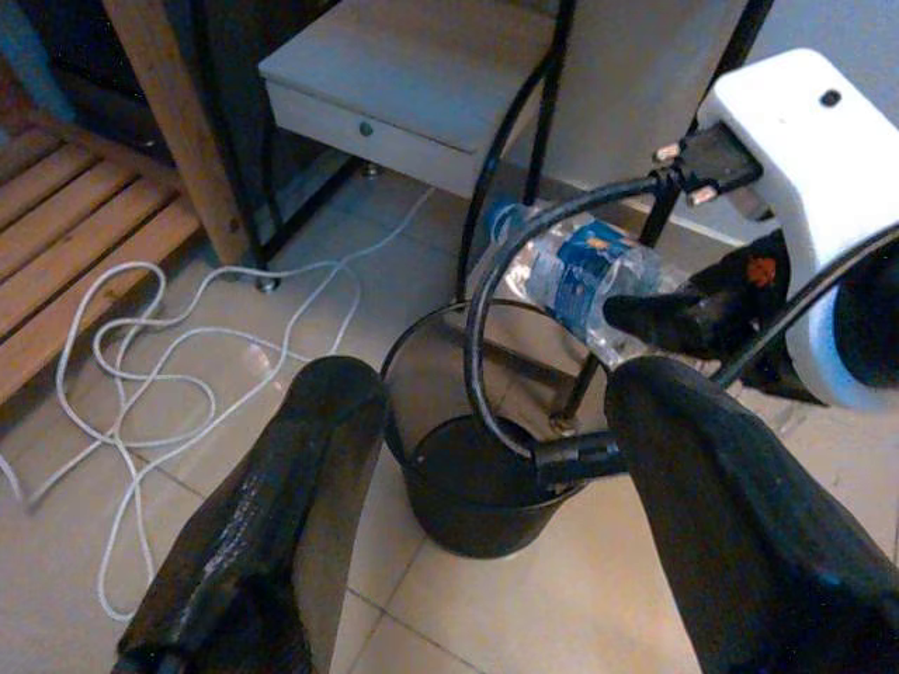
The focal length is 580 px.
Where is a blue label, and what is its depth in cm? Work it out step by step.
Pixel: (597, 245)
Endpoints: (559, 321), (606, 225)
Span in the image = sqrt((606 - 559)^2 + (321 - 225)^2) = 107 px
True span ≈ 5.3 cm
Depth = focal length * true span / span in the image = 580 * 5.3 / 107 = 28.7 cm
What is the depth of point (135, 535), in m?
0.727
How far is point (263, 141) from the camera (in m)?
0.809
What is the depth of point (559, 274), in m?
0.287
